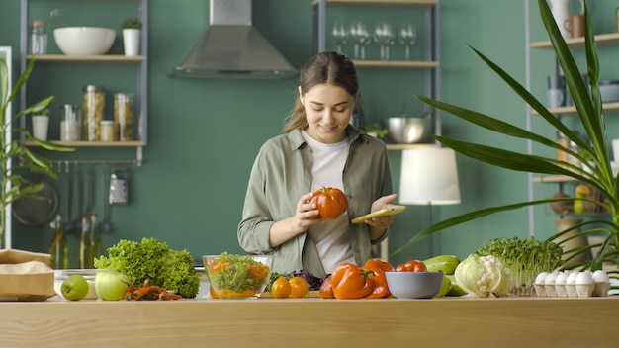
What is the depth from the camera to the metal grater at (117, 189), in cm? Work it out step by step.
Edges: (114, 173), (114, 204)
Physical size parallel to the image plane ≈ 17.8 cm
Size in pixels = 204 - 173 = 31 px
Focal length ≈ 1030 px
Distance = focal length × physical size / size in pixels = 1030 × 17.8 / 31 = 591.4 cm
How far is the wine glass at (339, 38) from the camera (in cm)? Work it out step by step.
Edges: (340, 23), (340, 53)
Physical size parallel to the image plane ≈ 17.9 cm
Size in pixels = 53 - 23 = 30 px
Distance = focal length × physical size / size in pixels = 1030 × 17.9 / 30 = 614.6 cm
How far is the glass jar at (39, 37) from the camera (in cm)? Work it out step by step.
Edges: (38, 19), (38, 54)
Physical size parallel to the image plane ≈ 20.0 cm
Size in pixels = 54 - 19 = 35 px
Distance = focal length × physical size / size in pixels = 1030 × 20.0 / 35 = 588.6 cm
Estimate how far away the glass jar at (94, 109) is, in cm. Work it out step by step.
Edges: (94, 85), (92, 141)
Physical size parallel to the image plane ≈ 32.5 cm
Size in pixels = √((94 - 92)² + (141 - 85)²) = 56 px
Distance = focal length × physical size / size in pixels = 1030 × 32.5 / 56 = 597.8 cm
